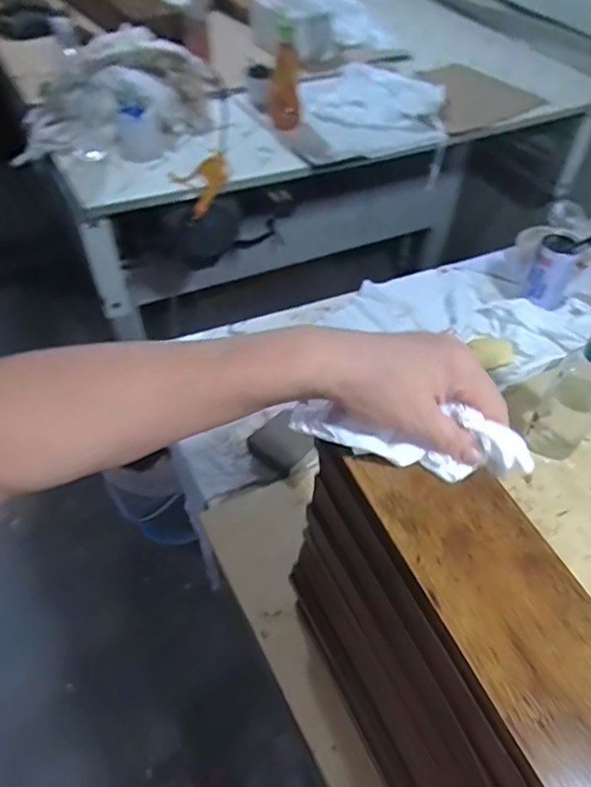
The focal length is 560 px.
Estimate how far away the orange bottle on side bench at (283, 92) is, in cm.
114.0
